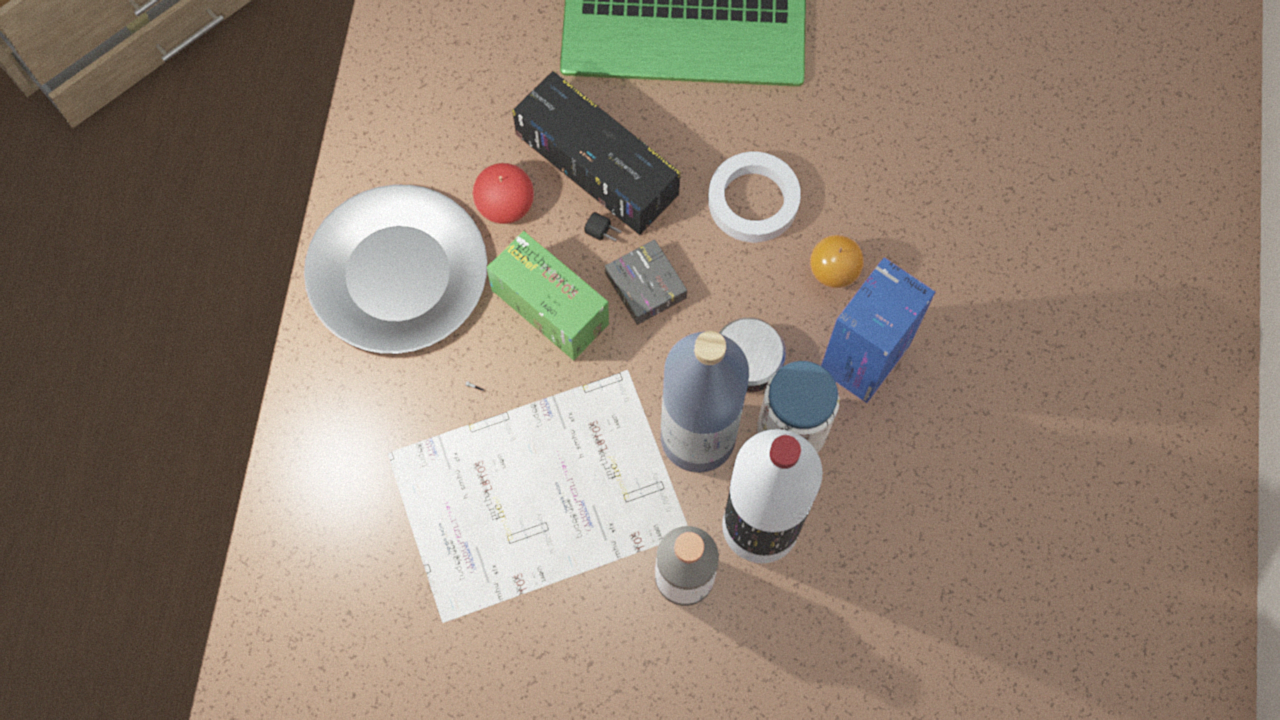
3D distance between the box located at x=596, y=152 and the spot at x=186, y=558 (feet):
3.9
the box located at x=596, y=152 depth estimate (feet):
6.2
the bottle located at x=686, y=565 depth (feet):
5.4
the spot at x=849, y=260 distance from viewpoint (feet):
6.1
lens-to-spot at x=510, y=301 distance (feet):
6.1
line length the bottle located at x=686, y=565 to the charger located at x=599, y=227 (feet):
1.5
